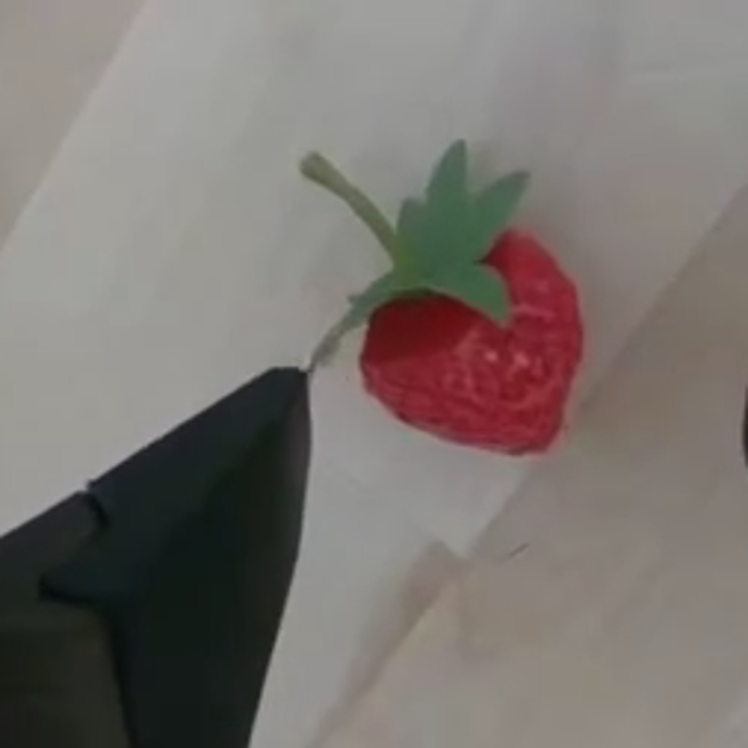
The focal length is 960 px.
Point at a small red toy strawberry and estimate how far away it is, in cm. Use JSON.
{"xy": [471, 311], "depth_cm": 13.2}
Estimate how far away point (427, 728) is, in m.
0.16
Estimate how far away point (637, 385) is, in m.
0.15
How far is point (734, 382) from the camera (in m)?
0.15
